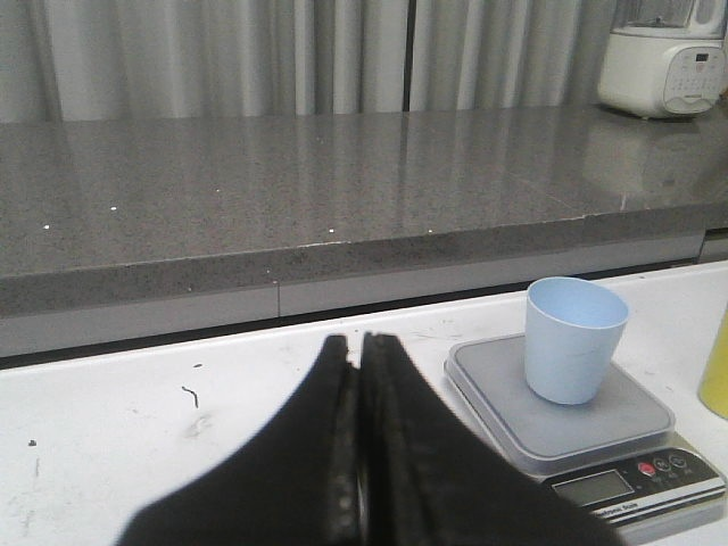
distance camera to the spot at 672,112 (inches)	45.4
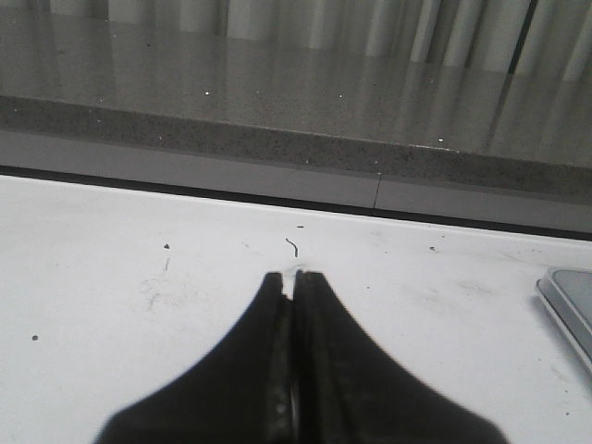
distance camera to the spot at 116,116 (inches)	19.9
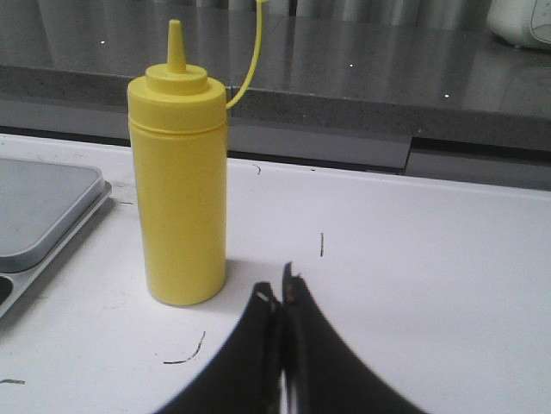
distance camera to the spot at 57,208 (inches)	14.4
